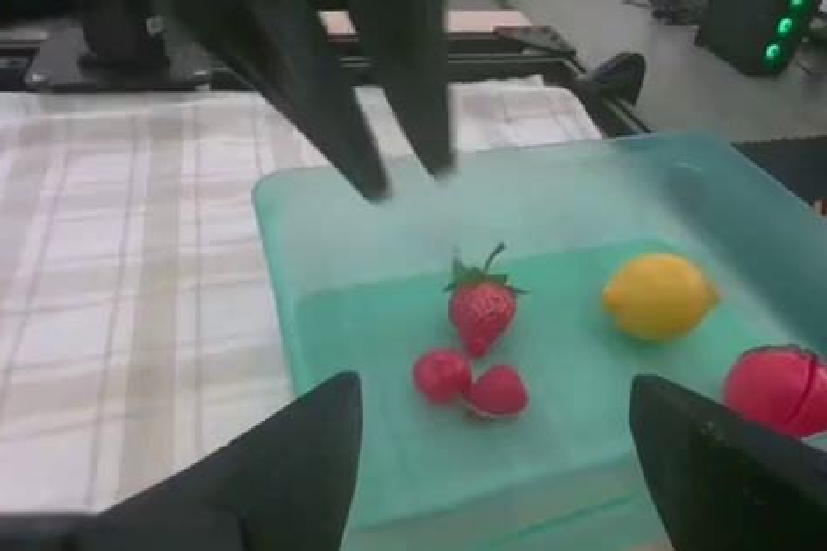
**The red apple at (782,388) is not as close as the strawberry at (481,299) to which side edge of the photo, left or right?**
left

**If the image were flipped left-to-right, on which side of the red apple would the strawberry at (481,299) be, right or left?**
right

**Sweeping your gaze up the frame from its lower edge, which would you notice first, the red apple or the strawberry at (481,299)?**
the red apple

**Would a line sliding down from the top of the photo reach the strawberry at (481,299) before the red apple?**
yes

